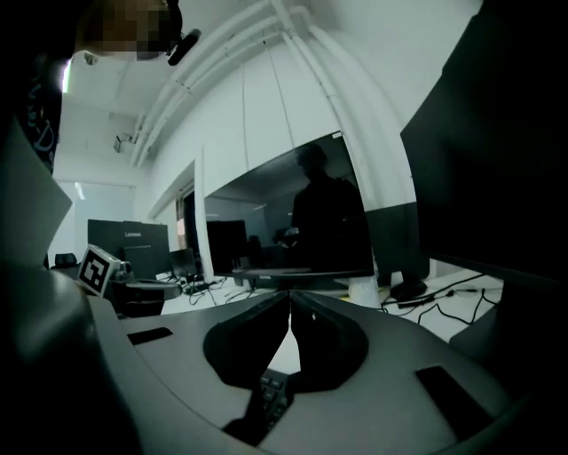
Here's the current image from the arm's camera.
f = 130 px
Q: camera to point 249,294 distance pls
A: Roughly 21.0 inches.
Q: Is point 250,292 further back in the scene than point 188,169? True or false?
A: False.
Q: Is the distance from the camera to point 235,287 greater than the distance to point 198,142? True or false?
A: False.
Q: distance from camera to point 305,116?
A: Roughly 23.1 inches.
Q: What's the spatial distance between point 198,142 and point 235,287?
A: Roughly 52.4 inches.
Q: Using depth, how far is point 249,294 from point 250,292?
A: Roughly 0.6 inches.
Q: Give me the depth of point 294,198.
A: Roughly 14.0 inches.
